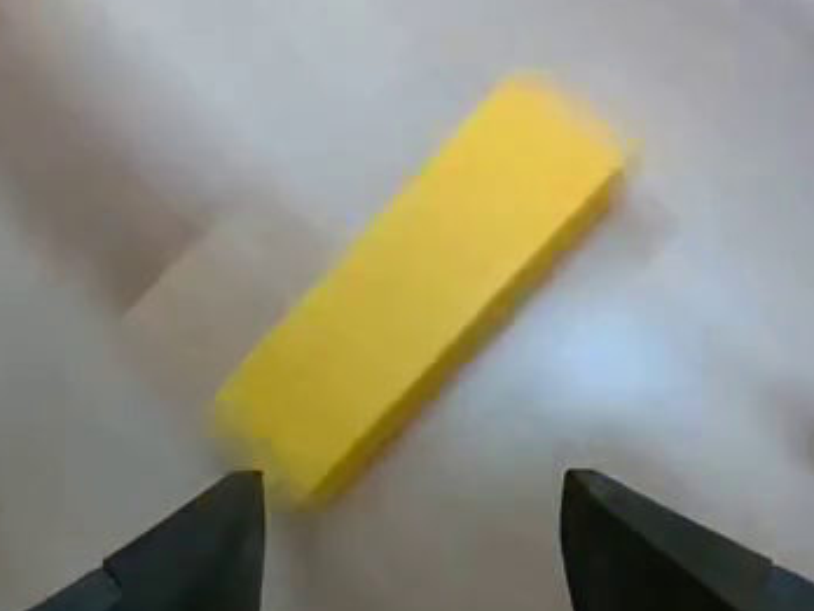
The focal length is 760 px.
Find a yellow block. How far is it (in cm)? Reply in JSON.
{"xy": [450, 256], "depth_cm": 12.3}
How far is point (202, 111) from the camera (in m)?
0.156
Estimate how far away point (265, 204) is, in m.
0.149
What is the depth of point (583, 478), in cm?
10.2
